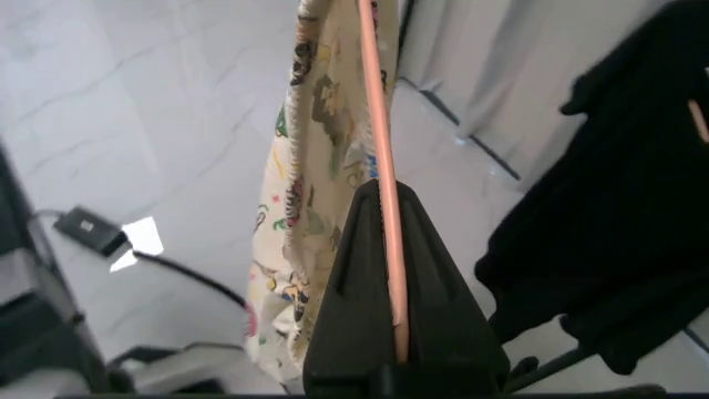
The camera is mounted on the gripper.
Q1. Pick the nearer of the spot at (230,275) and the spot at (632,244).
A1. the spot at (632,244)

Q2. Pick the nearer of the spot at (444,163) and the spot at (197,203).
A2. the spot at (197,203)

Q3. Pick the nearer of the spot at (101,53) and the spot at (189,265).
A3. the spot at (189,265)

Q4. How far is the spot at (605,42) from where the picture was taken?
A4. around 1121 mm

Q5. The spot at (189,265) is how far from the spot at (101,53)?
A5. around 1328 mm

